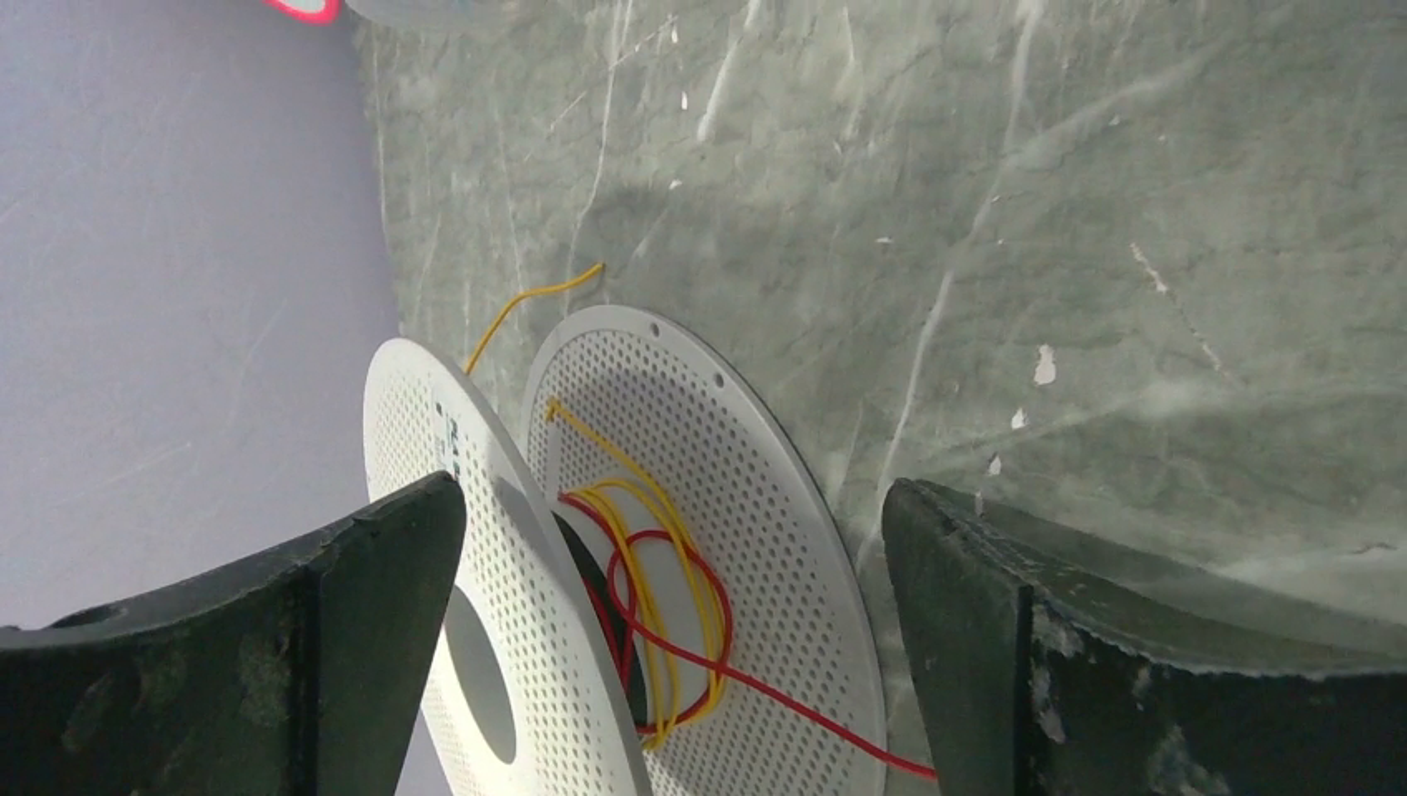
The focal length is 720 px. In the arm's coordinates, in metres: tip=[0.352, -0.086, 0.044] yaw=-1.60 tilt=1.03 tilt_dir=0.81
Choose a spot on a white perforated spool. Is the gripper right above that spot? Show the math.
White perforated spool: at (623, 365)
Going straight down, the gripper lands at: (672, 486)
Error right in the image: about -0.077 m
Error up in the image: about 0.006 m
Image right, in the arm's axes = (cos(yaw), sin(yaw)) = (cos(-1.60), sin(-1.60)) = (-0.029, -1.000)
Image up, in the arm's axes = (-sin(yaw), cos(yaw)) = (1.000, -0.029)
Move = error right * image right + error up * image up = -0.077 * (-0.029, -1.000) + 0.006 * (1.000, -0.029) = (0.008, 0.077) m
Goal = tip + move = (0.352, -0.086) + (0.008, 0.077) = (0.360, -0.009) m
Distance to move = sqrt(0.008^2 + 0.077^2) = 0.077 m
Lined up (within 0.02 m)? 0.077 >= 0.02, so no
